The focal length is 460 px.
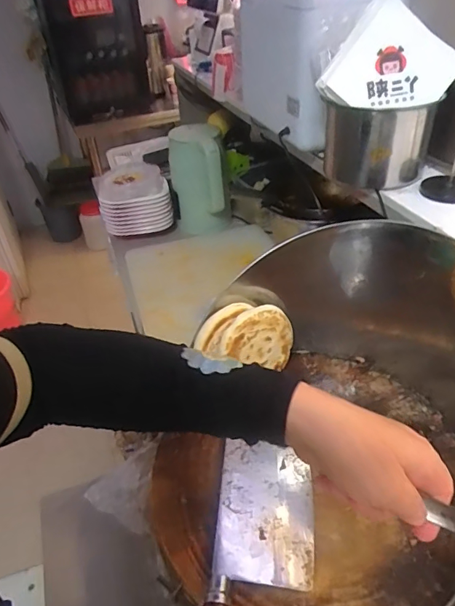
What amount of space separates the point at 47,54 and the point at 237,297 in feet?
5.96

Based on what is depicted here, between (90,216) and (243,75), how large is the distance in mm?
1668

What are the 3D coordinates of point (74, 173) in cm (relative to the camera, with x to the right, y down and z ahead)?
(-74.7, -63.3, 225.0)

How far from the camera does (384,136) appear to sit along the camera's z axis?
580mm

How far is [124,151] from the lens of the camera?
140.3 centimetres

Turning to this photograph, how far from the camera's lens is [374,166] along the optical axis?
2.005 feet

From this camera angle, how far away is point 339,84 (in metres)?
0.56

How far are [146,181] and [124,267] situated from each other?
21.6cm

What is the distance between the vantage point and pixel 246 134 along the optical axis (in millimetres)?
1373

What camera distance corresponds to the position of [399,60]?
564 mm

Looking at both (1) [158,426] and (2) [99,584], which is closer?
(1) [158,426]

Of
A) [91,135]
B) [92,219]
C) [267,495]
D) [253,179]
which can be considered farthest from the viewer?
[92,219]

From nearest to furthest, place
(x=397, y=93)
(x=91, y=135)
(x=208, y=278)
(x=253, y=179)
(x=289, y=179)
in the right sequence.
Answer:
(x=397, y=93) → (x=208, y=278) → (x=289, y=179) → (x=253, y=179) → (x=91, y=135)

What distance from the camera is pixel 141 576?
545 mm

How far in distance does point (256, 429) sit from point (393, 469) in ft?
0.30

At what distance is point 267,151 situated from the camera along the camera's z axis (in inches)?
51.32

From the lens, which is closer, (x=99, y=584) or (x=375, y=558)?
(x=375, y=558)

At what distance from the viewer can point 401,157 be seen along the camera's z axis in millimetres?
603

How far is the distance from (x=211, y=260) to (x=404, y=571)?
72.0 cm

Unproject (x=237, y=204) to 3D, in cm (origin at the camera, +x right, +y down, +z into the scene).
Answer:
(2.4, -24.5, 115.0)

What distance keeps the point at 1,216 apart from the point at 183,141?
129.0 cm

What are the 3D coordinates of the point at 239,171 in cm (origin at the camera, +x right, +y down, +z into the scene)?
(3.2, -34.9, 121.6)

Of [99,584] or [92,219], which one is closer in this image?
[99,584]
